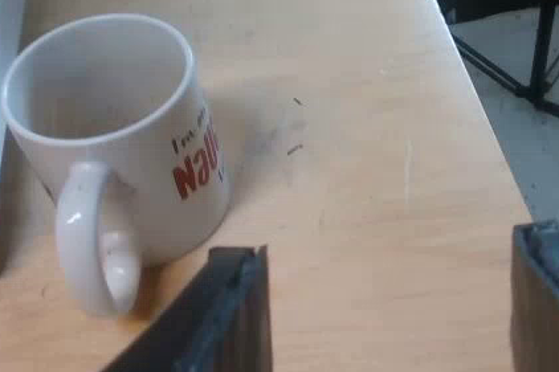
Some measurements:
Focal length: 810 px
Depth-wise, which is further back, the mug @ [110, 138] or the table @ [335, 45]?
The table, by depth.

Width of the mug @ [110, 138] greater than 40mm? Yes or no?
yes

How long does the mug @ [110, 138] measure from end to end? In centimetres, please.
12.1cm.

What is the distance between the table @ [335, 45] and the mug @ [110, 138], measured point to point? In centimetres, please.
Straight line: 20.3cm.

